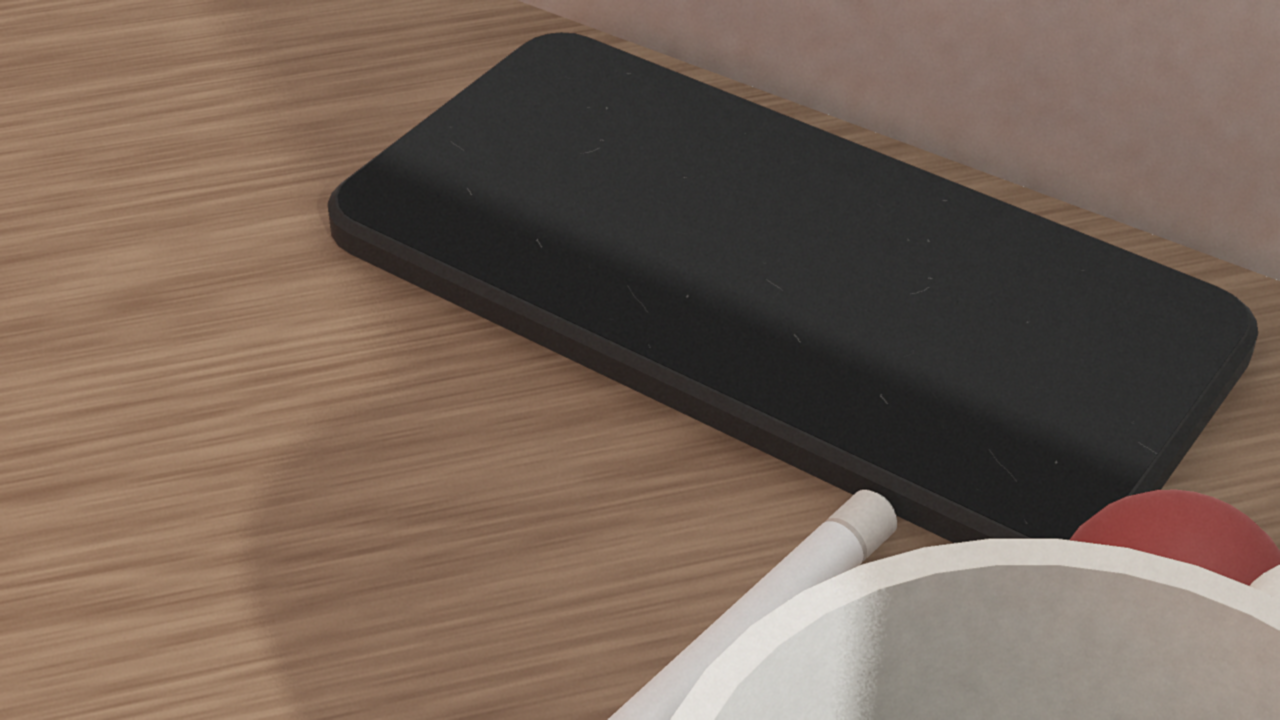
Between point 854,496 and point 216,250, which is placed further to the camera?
point 216,250

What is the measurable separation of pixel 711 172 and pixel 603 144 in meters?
0.022

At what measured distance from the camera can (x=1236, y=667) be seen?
178mm

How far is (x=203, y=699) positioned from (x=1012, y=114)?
0.183 m

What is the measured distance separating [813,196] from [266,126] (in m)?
0.110

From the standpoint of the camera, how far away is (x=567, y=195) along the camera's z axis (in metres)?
0.378

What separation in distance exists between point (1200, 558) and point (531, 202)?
0.482 ft

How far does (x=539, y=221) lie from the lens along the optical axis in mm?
373

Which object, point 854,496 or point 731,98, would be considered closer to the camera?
point 854,496

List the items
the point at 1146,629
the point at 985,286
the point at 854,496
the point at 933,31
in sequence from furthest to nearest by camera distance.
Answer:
the point at 933,31, the point at 985,286, the point at 854,496, the point at 1146,629

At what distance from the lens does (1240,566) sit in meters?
0.280

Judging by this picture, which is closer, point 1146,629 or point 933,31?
point 1146,629

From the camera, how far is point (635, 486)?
0.336 metres

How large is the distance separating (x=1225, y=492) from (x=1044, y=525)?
0.037 m

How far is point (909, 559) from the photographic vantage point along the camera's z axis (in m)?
0.178

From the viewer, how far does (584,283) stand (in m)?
0.360

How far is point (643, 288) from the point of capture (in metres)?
0.359

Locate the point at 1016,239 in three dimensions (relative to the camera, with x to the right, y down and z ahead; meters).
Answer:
(0.067, -0.021, 0.369)

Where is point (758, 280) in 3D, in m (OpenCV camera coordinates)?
(0.021, -0.014, 0.361)

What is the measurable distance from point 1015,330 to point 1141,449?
0.107 ft

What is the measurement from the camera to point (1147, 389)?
0.341 m

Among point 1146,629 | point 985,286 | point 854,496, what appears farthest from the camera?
point 985,286

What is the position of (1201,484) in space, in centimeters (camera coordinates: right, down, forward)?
(9.1, 2.0, 33.6)
